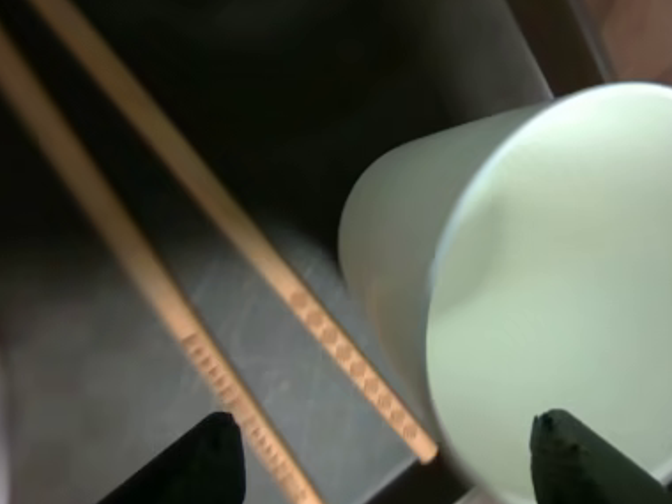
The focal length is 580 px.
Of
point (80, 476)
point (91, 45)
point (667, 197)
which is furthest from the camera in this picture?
point (80, 476)

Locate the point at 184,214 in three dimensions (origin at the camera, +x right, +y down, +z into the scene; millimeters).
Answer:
(-40, -10, 156)

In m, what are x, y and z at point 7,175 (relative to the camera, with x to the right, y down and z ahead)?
(-0.078, -0.018, 0.143)

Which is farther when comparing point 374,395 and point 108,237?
point 374,395

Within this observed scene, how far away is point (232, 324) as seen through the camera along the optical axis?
16.5 centimetres

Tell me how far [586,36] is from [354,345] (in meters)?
0.115

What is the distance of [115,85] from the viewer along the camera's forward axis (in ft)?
0.472

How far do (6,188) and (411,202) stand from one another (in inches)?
3.95

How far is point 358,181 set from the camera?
16.3 centimetres

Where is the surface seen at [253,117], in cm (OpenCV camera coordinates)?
(-2.2, -3.6, 15.5)

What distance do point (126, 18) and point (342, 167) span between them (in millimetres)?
66

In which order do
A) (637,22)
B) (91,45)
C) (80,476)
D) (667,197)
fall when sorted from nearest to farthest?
1. (667,197)
2. (91,45)
3. (80,476)
4. (637,22)

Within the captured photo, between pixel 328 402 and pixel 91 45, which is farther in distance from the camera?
pixel 328 402

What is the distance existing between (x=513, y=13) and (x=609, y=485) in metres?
0.147

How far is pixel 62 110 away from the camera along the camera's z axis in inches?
5.65

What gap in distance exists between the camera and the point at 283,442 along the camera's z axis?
174 mm

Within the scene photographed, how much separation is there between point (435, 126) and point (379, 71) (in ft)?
0.076

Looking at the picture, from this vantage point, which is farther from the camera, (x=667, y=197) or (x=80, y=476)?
(x=80, y=476)

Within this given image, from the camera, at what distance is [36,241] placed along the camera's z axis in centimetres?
14.8

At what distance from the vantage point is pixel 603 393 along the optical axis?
124 millimetres

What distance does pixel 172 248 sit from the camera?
0.514ft

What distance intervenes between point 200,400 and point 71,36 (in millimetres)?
100

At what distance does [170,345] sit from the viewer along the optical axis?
16.2cm
